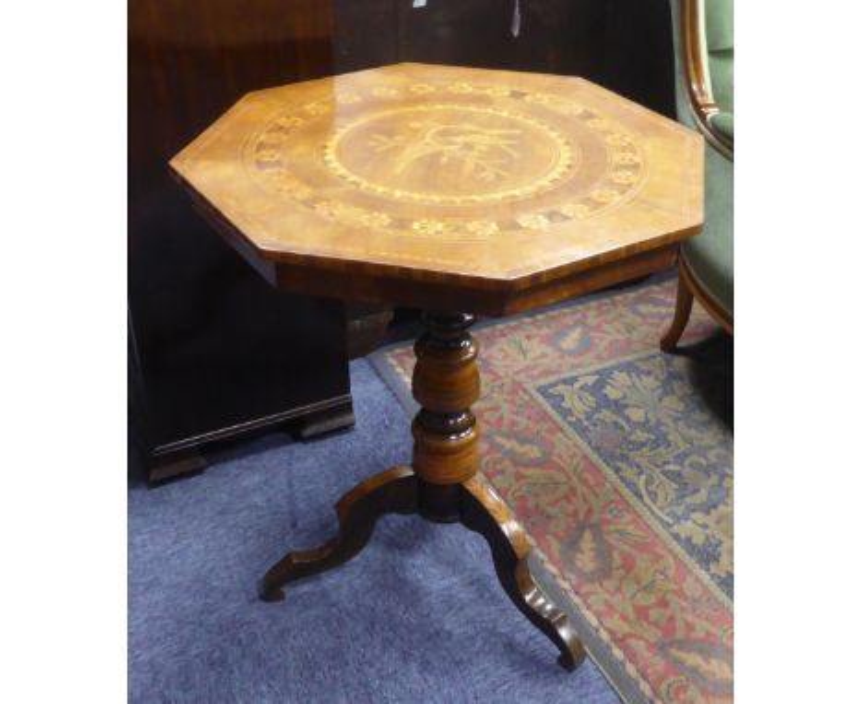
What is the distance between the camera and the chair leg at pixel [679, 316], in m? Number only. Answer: 2.83
